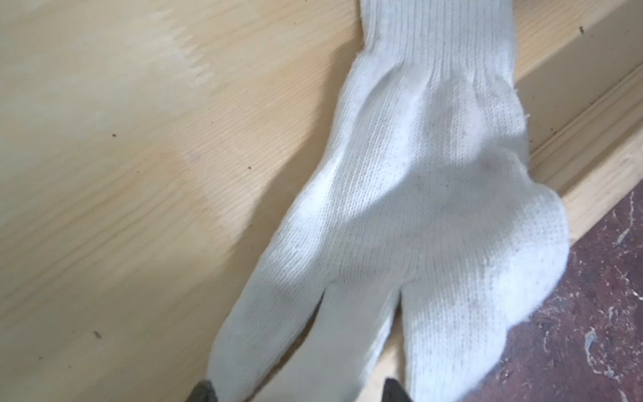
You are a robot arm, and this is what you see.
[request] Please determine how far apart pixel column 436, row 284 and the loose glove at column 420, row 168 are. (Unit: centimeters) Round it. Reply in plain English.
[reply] Close to 5 cm.
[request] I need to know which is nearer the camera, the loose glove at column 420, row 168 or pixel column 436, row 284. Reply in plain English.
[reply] Pixel column 436, row 284, it seems.
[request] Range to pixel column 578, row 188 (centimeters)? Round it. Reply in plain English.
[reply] It's 14 cm away.
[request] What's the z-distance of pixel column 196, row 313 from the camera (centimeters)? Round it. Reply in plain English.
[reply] Its depth is about 14 cm.
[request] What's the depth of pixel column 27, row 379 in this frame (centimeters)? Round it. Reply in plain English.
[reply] Close to 13 cm.
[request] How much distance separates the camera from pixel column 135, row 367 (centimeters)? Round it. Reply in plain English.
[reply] 14 cm from the camera.
